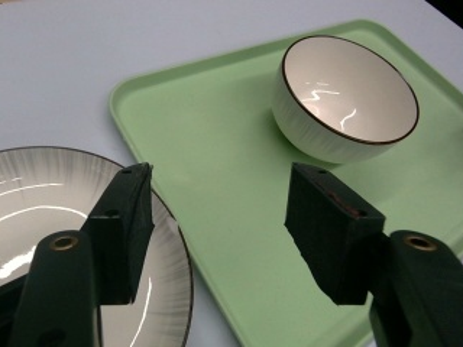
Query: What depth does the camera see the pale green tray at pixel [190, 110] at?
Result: About 28.7 centimeters.
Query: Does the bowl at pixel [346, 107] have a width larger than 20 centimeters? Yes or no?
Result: No
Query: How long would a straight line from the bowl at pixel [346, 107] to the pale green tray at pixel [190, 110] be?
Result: roughly 14.5 centimeters
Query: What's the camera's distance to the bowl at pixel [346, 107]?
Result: 28.9 centimeters or so.
